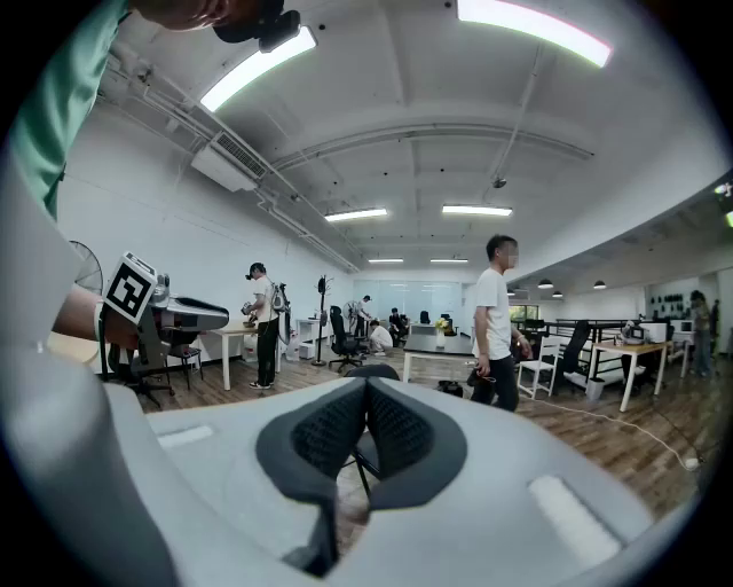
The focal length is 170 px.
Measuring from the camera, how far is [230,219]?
8.174ft

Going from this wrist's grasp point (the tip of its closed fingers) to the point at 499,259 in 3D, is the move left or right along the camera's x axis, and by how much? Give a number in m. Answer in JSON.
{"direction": "right", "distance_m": 1.014}

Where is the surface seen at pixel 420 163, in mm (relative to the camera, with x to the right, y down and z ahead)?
(946, -2286, 2597)

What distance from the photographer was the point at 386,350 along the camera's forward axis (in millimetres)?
4433

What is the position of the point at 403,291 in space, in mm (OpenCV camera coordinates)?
(1274, 29, 6056)

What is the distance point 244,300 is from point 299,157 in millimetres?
2668

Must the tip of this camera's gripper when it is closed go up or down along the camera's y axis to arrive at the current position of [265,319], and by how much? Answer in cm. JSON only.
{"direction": "down", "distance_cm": 31.6}

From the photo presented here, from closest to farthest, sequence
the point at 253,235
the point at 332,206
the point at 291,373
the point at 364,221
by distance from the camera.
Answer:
the point at 291,373, the point at 253,235, the point at 332,206, the point at 364,221

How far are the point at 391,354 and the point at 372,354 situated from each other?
519 mm

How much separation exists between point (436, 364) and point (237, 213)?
5.172 metres

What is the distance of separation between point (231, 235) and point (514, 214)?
6.411 m

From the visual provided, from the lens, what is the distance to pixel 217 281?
233.2 cm

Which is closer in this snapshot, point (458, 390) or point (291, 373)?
point (458, 390)

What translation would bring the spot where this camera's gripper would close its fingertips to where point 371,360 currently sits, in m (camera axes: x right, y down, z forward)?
(0.088, 1.507, 3.589)

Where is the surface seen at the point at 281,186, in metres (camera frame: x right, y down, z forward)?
(-1.786, -2.153, 3.000)

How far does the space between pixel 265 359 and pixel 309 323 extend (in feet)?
8.819

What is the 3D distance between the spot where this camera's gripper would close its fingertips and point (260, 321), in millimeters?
2401

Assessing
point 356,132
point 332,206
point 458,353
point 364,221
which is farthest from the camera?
point 364,221

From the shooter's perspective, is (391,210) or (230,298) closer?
(230,298)

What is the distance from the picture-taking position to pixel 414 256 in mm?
6072

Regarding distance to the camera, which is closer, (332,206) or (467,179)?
(467,179)

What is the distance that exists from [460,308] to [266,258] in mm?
6110

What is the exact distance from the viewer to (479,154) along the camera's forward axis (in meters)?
2.094

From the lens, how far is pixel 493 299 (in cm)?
98.8

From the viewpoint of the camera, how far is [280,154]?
214.9 cm

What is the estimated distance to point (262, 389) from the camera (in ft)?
6.075

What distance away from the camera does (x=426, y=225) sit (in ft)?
16.213
